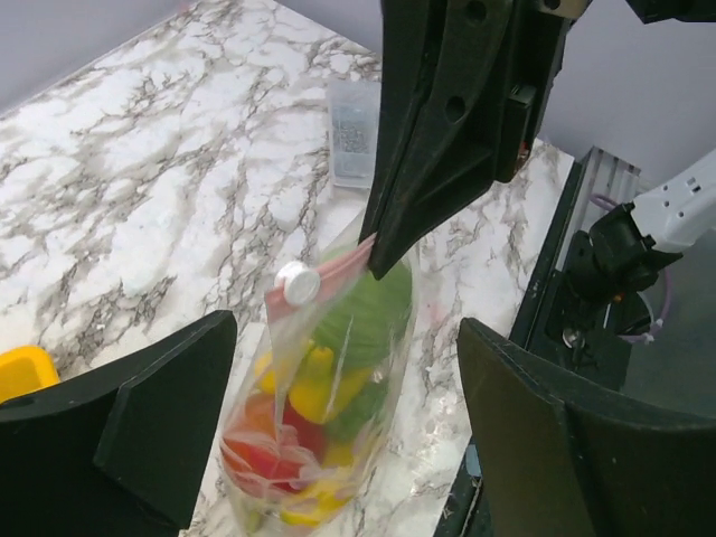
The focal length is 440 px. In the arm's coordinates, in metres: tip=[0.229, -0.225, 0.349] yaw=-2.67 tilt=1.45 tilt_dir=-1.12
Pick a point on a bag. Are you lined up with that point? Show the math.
Bag: pixel (309, 420)
Where the gripper would land if lowered vertically: (305, 443)
Offset right in the picture ≈ 0.001 m
Offset up in the picture ≈ 0.012 m
Picture right, in the arm's axes = (cos(yaw), sin(yaw)) = (cos(-2.67), sin(-2.67)) = (-0.891, -0.454)
Picture up, in the arm's axes = (-sin(yaw), cos(yaw)) = (0.454, -0.891)
Move = offset right · picture right + offset up · picture up = 0.001 · (-0.891, -0.454) + 0.012 · (0.454, -0.891) = (0.005, -0.011) m
Goal = tip + move = (0.229, -0.225) + (0.005, -0.011) = (0.234, -0.236) m
Length of the move = √(0.005² + (-0.011)²) = 0.012 m
Lined up (within 0.02 m)? 0.012 < 0.02, so yes
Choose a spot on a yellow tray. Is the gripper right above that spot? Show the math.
Yellow tray: pixel (28, 371)
Where the gripper would land if lowered vertically: (305, 443)
Offset right in the picture ≈ -0.243 m
Offset up in the picture ≈ 0.071 m
Picture right, in the arm's axes = (cos(yaw), sin(yaw)) = (cos(-2.67), sin(-2.67)) = (-0.891, -0.454)
Picture up, in the arm's axes = (-sin(yaw), cos(yaw)) = (0.454, -0.891)
Move = offset right · picture right + offset up · picture up = -0.243 · (-0.891, -0.454) + 0.071 · (0.454, -0.891) = (0.249, 0.047) m
Goal = tip + move = (0.229, -0.225) + (0.249, 0.047) = (0.478, -0.178) m
Length of the move = √(0.249² + 0.047²) = 0.253 m
Lined up (within 0.02 m)? 0.253 ≥ 0.02, so no
